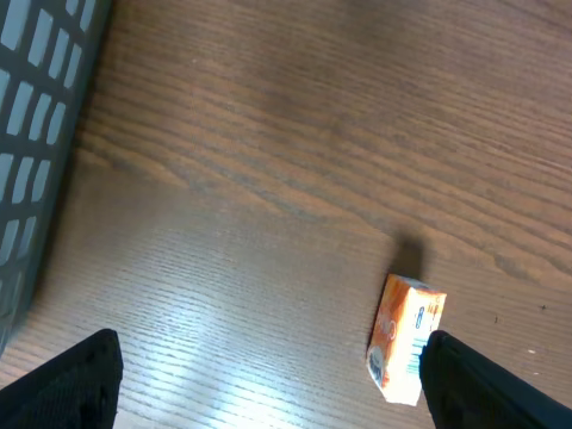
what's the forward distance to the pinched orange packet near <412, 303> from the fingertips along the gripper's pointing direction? 124 millimeters
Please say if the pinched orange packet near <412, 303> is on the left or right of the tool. right
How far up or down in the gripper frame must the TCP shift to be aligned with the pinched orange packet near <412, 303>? down 85 millimeters
